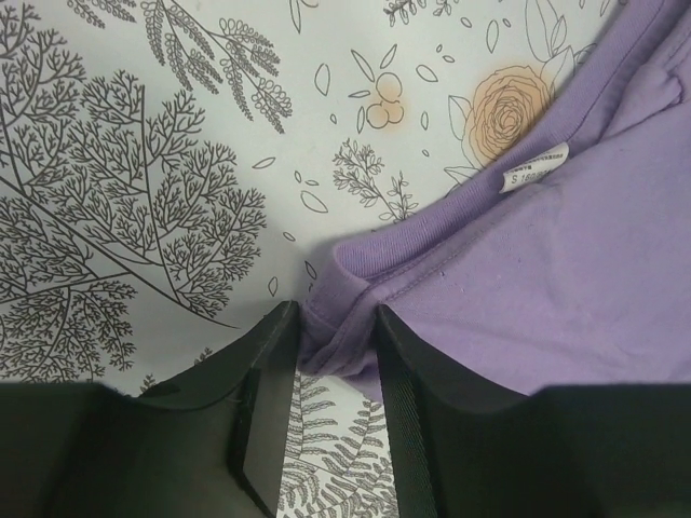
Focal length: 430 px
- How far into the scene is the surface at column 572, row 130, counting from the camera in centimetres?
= 16.1
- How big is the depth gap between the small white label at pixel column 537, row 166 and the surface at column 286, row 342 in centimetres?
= 2.4
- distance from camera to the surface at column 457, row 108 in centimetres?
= 14.8
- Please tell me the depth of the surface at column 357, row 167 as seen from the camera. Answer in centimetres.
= 14.4
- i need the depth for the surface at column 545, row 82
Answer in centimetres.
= 15.6
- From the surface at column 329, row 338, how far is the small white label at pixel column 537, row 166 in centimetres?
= 9.7
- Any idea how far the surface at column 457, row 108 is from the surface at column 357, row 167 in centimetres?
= 4.2
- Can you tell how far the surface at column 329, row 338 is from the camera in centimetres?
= 15.0
